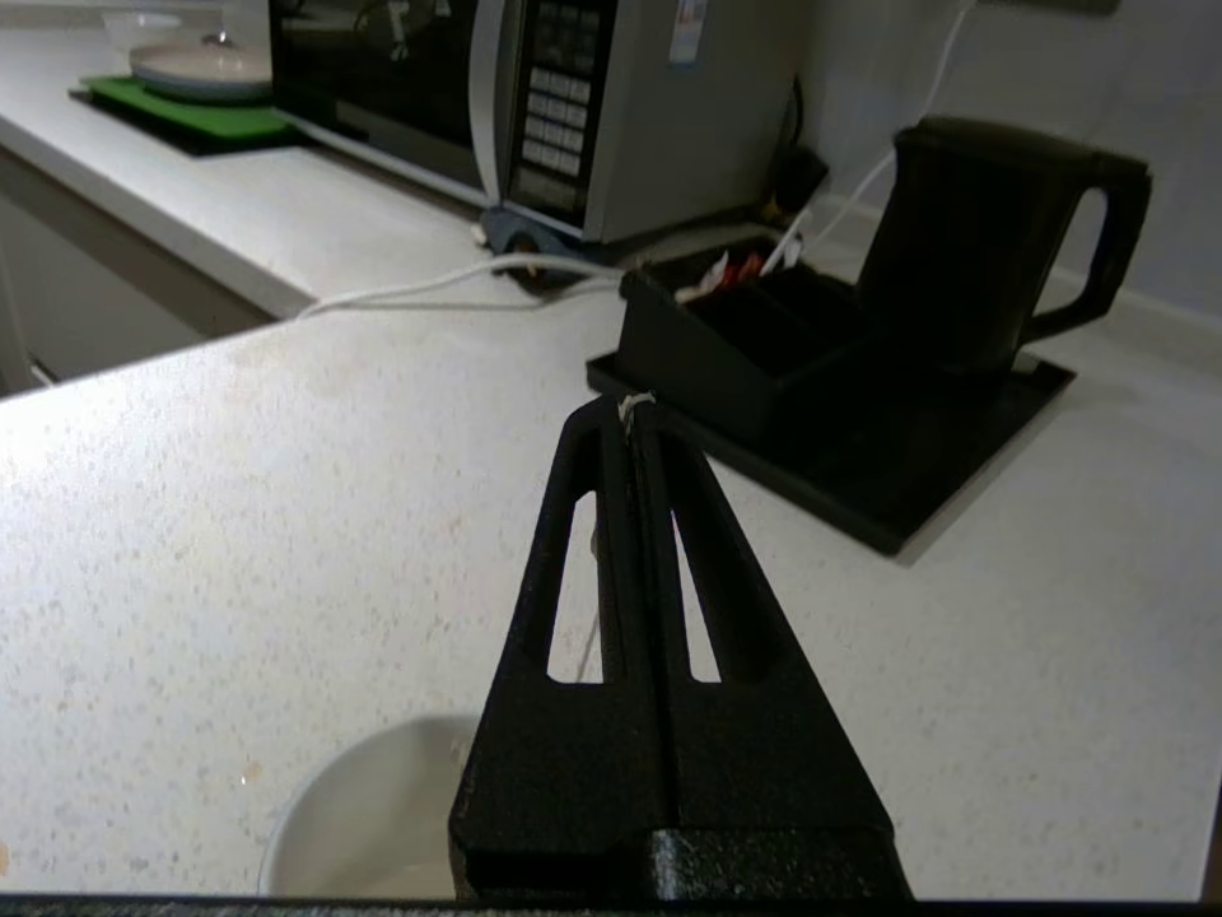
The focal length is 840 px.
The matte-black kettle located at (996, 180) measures 182 millimetres across.
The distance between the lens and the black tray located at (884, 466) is 539 millimetres.
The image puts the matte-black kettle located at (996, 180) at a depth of 560 millimetres.
